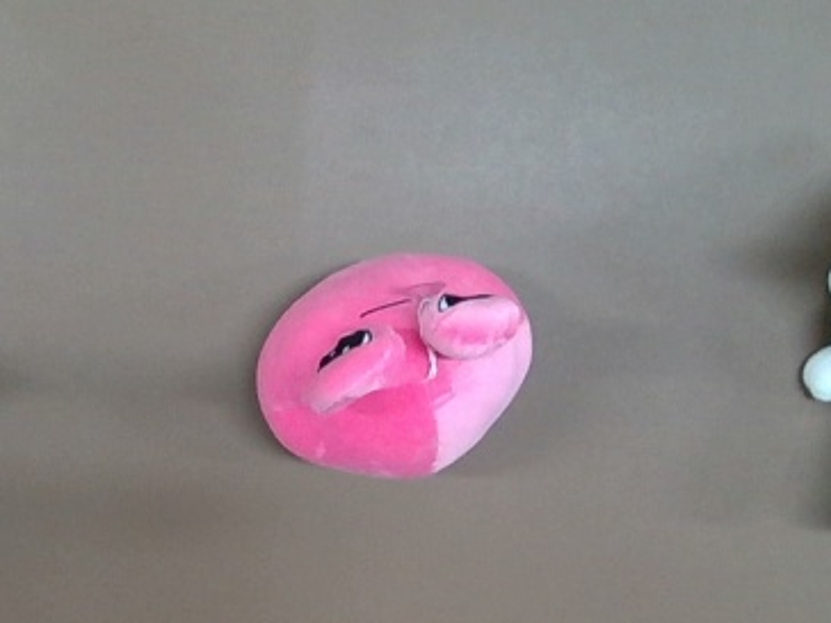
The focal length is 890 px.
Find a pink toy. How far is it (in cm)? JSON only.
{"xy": [386, 373], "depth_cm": 49.9}
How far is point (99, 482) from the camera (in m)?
0.718
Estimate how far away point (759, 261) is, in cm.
65.4
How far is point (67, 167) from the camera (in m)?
0.669
